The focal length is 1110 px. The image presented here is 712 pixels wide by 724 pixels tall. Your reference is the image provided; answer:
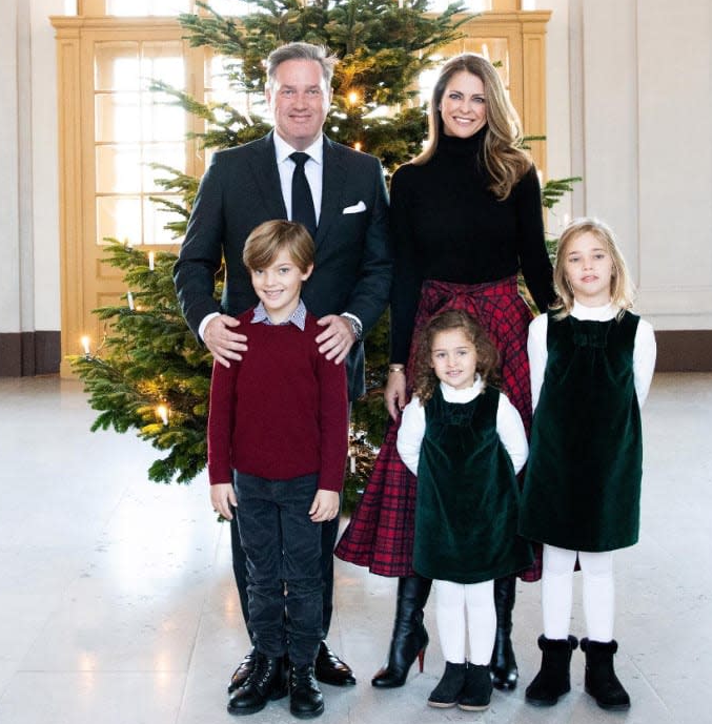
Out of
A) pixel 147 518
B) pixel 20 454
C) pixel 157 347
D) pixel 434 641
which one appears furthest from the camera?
pixel 20 454

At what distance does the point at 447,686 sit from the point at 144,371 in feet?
5.60

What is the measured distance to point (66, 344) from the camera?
396 inches

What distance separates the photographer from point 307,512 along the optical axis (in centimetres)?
263

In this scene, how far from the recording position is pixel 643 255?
994cm

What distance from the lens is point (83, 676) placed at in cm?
285

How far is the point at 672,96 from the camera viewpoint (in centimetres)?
989

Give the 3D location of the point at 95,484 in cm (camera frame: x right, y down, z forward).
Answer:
(-127, 60, 538)

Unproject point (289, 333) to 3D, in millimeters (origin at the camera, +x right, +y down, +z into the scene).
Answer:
(-156, -67, 2595)

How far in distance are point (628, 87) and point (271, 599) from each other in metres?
8.36

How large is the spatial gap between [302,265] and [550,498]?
0.81m

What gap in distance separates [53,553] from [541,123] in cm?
713

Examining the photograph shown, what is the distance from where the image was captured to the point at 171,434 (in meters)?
3.74

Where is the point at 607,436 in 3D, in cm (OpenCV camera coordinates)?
(59, 18, 261)

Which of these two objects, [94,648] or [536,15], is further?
[536,15]

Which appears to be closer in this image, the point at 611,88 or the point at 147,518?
the point at 147,518

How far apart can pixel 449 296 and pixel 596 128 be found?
304 inches

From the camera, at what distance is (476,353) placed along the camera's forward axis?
2612mm

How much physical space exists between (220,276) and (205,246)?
121cm

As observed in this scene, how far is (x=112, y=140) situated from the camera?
33.1 feet

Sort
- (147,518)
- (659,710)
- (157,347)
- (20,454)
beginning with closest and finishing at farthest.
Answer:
1. (659,710)
2. (157,347)
3. (147,518)
4. (20,454)

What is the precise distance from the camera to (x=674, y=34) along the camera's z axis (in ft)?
32.3

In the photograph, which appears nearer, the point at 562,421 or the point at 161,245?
the point at 562,421
